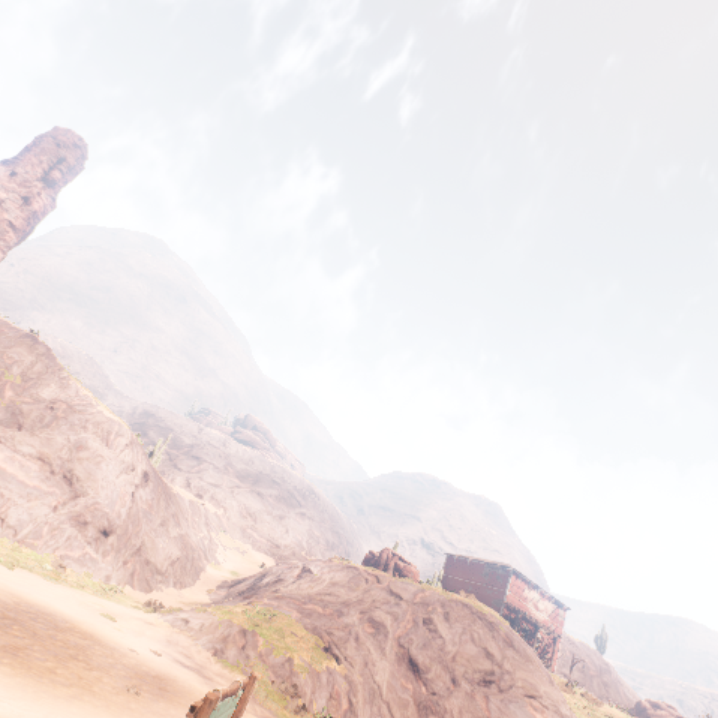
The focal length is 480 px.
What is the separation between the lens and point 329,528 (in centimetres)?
6731

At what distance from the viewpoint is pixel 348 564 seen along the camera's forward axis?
1381 inches

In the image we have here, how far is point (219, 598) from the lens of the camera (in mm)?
33424

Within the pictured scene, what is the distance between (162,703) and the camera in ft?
41.1

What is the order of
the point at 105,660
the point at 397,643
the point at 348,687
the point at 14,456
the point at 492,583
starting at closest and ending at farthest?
1. the point at 105,660
2. the point at 348,687
3. the point at 397,643
4. the point at 14,456
5. the point at 492,583

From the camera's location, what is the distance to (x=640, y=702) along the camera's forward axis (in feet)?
180

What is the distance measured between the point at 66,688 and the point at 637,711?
67401 mm

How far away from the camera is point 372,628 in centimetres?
2668

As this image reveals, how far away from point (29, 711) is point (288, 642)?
16.6 metres

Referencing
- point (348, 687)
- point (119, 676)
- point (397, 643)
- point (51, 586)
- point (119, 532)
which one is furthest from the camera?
point (119, 532)

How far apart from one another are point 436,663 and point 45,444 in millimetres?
26794

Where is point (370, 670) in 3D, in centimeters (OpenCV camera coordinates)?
(57, 1577, 2358)

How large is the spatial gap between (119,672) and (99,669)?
77 cm

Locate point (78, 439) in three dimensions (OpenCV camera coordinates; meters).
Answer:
(-18.81, 5.54, 31.45)

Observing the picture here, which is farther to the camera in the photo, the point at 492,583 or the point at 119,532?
the point at 492,583

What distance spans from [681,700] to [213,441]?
87609mm

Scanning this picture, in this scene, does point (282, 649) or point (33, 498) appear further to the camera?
point (33, 498)

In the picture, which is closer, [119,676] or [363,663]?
[119,676]

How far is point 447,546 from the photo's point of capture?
7916 centimetres

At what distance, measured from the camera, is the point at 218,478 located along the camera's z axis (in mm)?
62863

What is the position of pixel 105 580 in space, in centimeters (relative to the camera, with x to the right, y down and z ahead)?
(-1480, 1302, 2711)

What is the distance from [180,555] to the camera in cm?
3472

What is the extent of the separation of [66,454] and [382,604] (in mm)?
22146
